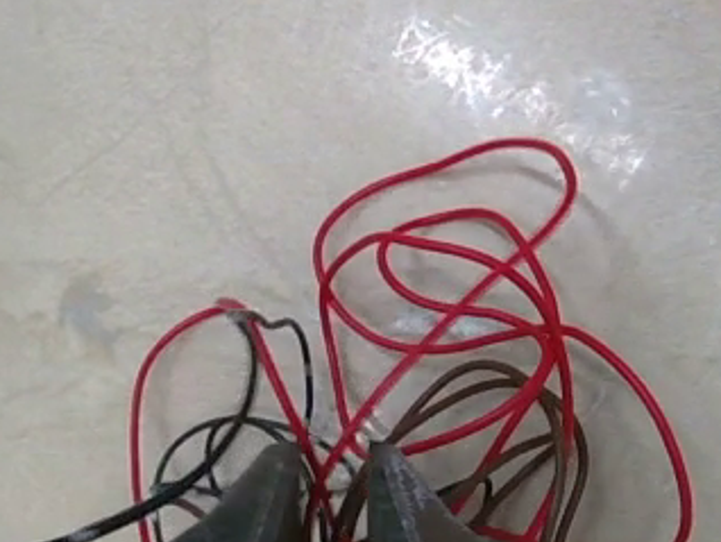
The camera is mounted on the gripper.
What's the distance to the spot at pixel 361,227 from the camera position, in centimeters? 19.5 cm.
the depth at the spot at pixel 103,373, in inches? 8.5 in.
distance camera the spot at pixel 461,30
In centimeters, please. 19.4 cm.
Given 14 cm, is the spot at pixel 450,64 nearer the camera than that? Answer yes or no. No.
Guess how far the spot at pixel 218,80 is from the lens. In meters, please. 0.216 m.
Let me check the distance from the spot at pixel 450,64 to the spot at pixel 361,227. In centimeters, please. 3.9 cm.
